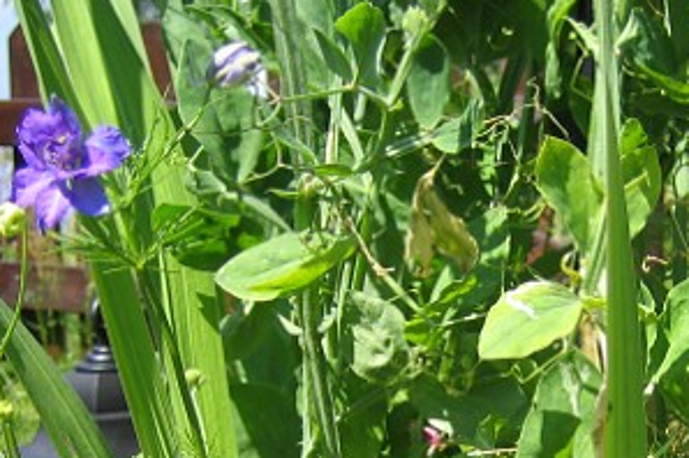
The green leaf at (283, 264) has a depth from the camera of 747 millimeters.
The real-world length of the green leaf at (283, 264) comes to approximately 46 millimeters.
